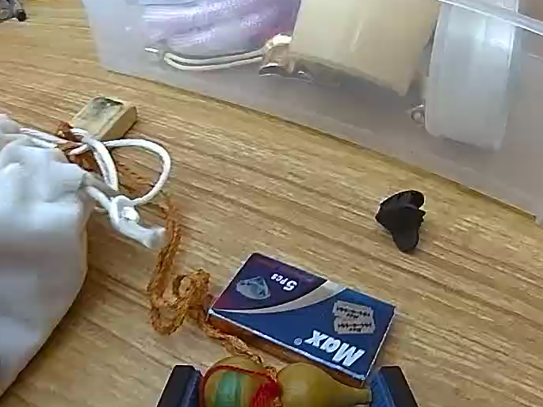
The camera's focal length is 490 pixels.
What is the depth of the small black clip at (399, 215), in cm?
16.6
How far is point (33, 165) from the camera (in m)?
0.123
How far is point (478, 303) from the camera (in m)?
0.146
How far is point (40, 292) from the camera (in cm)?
12.6
